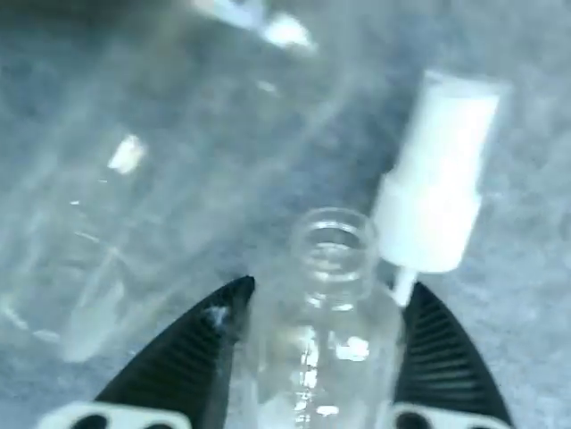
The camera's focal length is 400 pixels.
sensor-to-pixel (412, 63) distance: 9.0 centimeters.
farther one between pixel (523, 282) and pixel (445, 173): Pixel (523, 282).
depth of pixel (3, 165): 11.1 centimeters.
pixel (238, 287) to pixel (3, 165) straight line: 7.3 centimeters.
pixel (427, 260) range from camera: 10.2 centimeters.
camera-to-pixel (466, 272) distance: 11.6 centimeters.
pixel (238, 287) depth (from camera): 11.5 centimeters.
